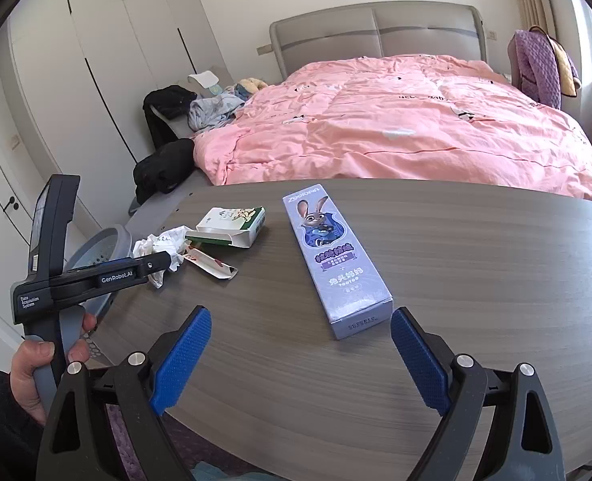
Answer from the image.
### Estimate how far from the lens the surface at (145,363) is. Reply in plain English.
The z-distance from the camera to the surface at (145,363) is 6.6 centimetres.

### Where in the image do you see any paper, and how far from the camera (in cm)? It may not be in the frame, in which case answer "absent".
(160,246), 25.6 centimetres

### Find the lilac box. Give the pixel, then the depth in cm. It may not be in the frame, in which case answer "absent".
(334,258), 17.9 centimetres

